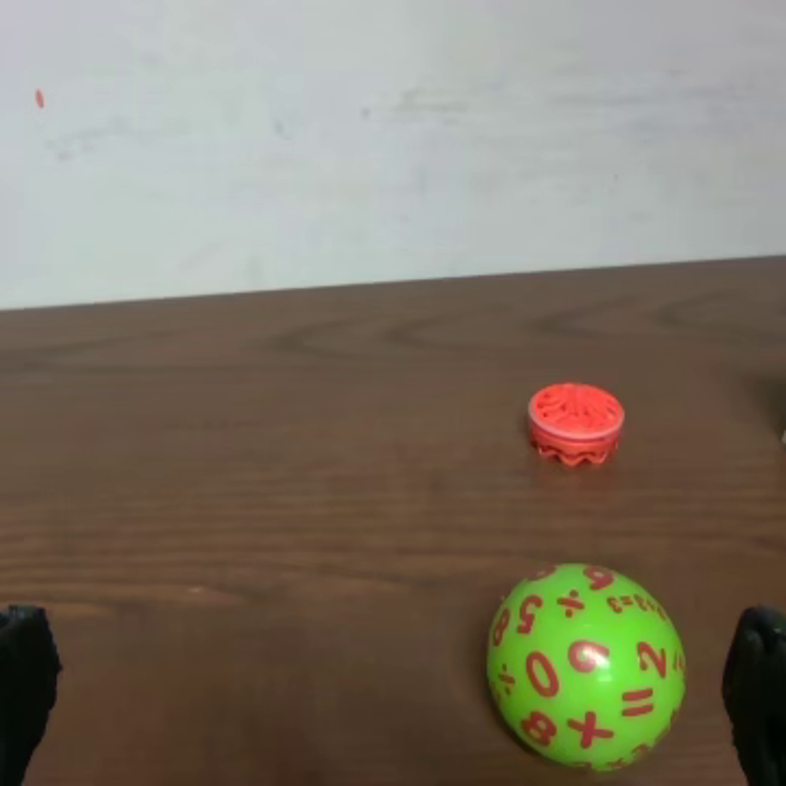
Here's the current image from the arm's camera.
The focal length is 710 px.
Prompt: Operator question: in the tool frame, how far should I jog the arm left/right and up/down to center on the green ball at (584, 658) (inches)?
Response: To center the green ball at (584, 658) on the tool axis, the gripper moves 2.5 inches right and 3.7 inches down.

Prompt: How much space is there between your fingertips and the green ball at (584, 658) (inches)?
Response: Estimated at 5.6 inches.

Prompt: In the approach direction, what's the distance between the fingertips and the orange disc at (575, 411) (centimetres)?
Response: 27.7 centimetres in the pointing direction.

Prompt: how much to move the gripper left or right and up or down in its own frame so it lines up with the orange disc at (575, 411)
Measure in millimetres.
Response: The gripper should go 108 millimetres right and 108 millimetres down.

